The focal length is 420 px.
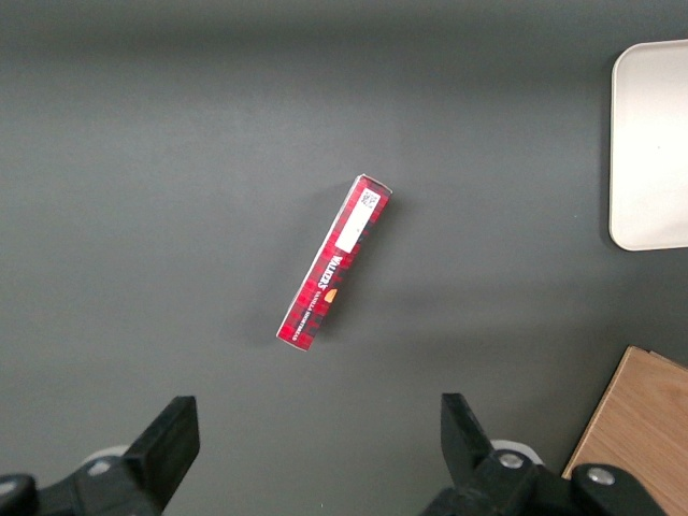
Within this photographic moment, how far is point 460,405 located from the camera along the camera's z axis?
128 mm

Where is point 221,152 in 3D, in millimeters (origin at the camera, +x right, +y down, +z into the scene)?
(-161, -143, 534)

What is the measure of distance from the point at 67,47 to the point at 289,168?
30.8 centimetres

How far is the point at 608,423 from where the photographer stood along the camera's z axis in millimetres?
561

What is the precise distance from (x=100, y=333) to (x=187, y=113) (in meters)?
0.32

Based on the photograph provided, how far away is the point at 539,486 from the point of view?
9.5 centimetres

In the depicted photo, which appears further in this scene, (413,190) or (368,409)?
(368,409)

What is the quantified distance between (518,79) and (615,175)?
18.0cm

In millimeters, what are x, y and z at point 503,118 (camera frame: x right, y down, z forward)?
(200, -185, 530)

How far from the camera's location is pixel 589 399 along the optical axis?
1.939ft

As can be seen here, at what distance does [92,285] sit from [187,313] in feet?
0.43

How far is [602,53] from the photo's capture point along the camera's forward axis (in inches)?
20.42

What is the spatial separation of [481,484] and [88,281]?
601mm

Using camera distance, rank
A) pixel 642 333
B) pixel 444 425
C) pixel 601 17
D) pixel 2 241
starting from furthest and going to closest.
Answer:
pixel 642 333 > pixel 601 17 > pixel 2 241 > pixel 444 425

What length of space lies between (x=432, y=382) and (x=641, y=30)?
52.4 centimetres

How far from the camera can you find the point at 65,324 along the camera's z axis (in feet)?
1.86

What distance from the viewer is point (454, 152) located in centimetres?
53.6

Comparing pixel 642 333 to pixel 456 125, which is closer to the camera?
pixel 456 125

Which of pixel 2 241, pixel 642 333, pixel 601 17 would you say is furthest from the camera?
pixel 642 333

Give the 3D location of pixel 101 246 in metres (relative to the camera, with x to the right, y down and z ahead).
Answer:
(-0.326, -0.023, 0.551)

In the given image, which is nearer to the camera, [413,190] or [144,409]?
[413,190]

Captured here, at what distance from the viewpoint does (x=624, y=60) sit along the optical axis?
51.7cm

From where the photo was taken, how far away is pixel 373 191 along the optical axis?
46.2cm
